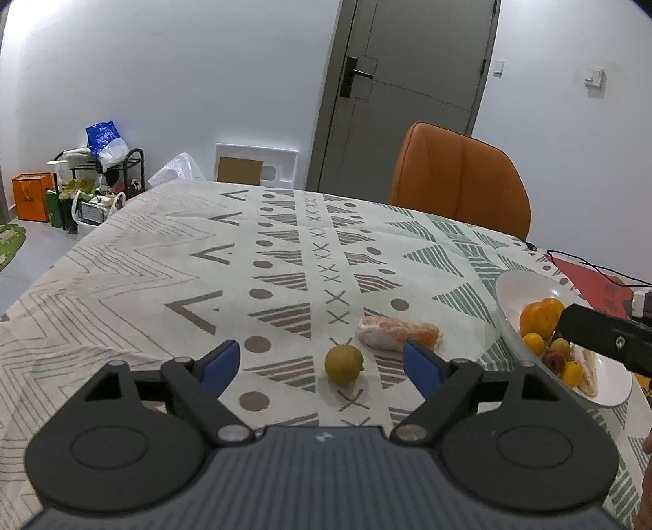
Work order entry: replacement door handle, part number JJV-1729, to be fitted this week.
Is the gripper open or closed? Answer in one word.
Open
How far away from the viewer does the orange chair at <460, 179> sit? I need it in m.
From the look of it, the orange chair at <460, 179> is 0.752 m from the camera.
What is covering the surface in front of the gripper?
It is covered by a pale tablecloth with a geometric pattern.
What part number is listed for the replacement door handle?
JJV-1729
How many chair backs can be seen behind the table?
There is one chair back behind the table.
